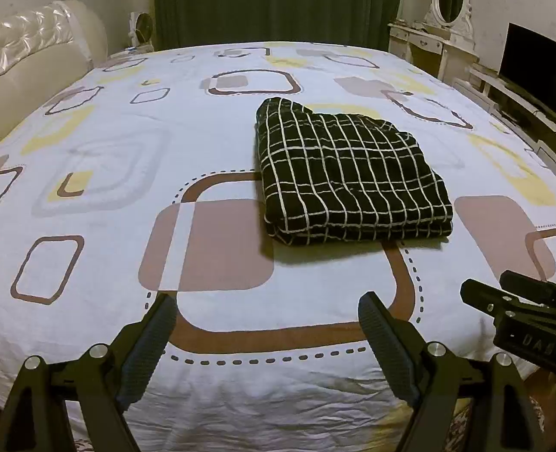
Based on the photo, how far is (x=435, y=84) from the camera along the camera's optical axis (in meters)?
0.852

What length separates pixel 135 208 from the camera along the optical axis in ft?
0.931

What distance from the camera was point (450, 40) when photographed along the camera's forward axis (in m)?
1.599

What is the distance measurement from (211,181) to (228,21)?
2.665m

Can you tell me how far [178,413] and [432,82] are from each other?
130.1 centimetres

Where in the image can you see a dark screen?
(545, 71)

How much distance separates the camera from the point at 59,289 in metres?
0.199

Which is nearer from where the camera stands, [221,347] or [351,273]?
[221,347]

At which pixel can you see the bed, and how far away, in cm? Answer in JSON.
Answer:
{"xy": [94, 205], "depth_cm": 29.0}

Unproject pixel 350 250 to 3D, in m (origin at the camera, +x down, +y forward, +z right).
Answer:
(0.024, 0.251, 0.071)

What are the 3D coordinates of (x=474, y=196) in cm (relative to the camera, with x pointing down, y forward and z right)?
(-4.6, 32.8, 31.0)

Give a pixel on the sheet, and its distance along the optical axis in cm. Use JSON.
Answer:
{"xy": [223, 411], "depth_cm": 14.8}

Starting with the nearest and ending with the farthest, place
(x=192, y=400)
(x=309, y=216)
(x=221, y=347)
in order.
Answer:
(x=192, y=400)
(x=221, y=347)
(x=309, y=216)

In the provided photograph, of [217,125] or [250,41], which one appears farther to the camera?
[250,41]

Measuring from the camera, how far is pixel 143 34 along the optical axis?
1788 millimetres

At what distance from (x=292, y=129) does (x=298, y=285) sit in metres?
0.188

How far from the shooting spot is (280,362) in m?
0.175

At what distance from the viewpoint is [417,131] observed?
465mm

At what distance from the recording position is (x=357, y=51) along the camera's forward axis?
1170 mm

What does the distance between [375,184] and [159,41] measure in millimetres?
2937
